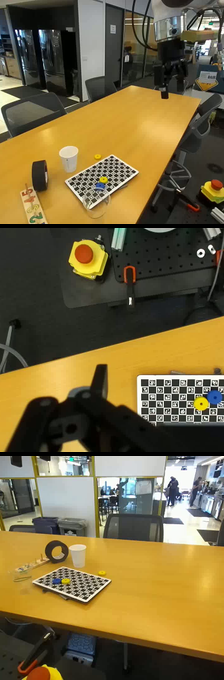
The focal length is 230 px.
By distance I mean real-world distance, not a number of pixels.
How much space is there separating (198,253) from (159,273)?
0.345 ft

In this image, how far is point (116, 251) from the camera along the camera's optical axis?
579 millimetres

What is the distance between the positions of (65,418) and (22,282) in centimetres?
180.0

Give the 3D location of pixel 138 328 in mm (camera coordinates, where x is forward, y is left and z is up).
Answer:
(1626, -192, 81)

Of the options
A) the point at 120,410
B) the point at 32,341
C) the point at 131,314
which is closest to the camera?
the point at 120,410

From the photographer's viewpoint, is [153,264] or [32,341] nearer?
[153,264]

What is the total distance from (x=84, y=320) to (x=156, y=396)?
1.168 meters

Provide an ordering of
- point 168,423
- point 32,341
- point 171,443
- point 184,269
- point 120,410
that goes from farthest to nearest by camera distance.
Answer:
1. point 32,341
2. point 168,423
3. point 184,269
4. point 120,410
5. point 171,443

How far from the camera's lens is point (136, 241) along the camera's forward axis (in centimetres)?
57.0

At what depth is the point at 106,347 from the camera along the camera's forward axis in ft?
2.020

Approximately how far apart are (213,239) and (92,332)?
122.2 cm

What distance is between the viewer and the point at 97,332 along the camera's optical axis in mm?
1681

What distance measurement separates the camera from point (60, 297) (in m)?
1.696

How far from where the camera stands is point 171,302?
1563 millimetres

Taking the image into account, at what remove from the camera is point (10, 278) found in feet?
5.720

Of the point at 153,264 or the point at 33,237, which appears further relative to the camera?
the point at 33,237

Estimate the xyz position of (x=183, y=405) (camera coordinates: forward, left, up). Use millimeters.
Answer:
(595, -192, -175)

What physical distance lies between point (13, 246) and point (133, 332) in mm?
1075

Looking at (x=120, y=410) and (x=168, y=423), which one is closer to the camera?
(x=120, y=410)

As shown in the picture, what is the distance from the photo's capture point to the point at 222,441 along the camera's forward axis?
84 mm

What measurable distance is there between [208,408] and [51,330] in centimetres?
137.0

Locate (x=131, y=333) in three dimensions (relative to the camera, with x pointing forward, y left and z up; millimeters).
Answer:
(1640, -142, 44)

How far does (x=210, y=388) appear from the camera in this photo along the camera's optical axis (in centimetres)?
57.9
